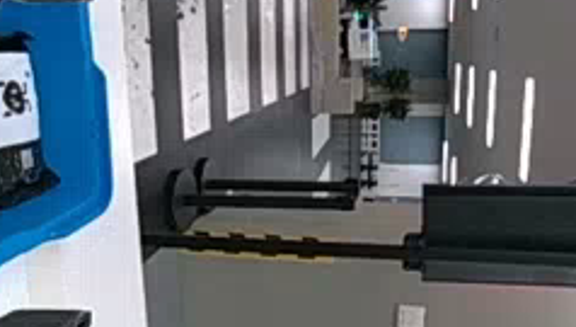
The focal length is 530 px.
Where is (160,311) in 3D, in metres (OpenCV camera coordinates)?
(-0.608, 0.706, 2.506)

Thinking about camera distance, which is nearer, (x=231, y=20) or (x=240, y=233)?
(x=240, y=233)

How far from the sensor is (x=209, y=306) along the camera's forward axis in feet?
8.966

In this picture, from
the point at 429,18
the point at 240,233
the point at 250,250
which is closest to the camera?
the point at 250,250

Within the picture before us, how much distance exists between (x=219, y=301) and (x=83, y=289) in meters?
2.259

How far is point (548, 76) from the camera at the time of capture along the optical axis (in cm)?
548.7

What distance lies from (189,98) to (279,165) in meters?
2.304

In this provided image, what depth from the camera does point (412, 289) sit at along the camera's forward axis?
98.17 inches

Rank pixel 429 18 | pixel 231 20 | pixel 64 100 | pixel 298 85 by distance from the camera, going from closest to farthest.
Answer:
1. pixel 64 100
2. pixel 231 20
3. pixel 298 85
4. pixel 429 18

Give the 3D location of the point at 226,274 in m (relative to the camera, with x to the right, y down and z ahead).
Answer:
(-0.317, 0.570, 2.687)

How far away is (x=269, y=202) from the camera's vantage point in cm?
254.7

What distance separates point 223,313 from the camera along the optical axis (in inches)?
107.15

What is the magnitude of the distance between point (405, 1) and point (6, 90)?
11.474 metres

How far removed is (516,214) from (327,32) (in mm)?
5931

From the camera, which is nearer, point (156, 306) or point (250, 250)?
point (250, 250)

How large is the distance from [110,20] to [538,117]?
5924 mm

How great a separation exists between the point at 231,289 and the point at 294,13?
366.3 centimetres

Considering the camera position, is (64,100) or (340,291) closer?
(64,100)

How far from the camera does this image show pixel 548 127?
5.419 m

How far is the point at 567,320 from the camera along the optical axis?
2370 millimetres

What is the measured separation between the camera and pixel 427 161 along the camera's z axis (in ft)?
38.158

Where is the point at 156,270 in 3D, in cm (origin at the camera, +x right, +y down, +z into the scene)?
(-61.5, 49.6, 243.8)

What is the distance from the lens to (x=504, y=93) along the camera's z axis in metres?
7.040
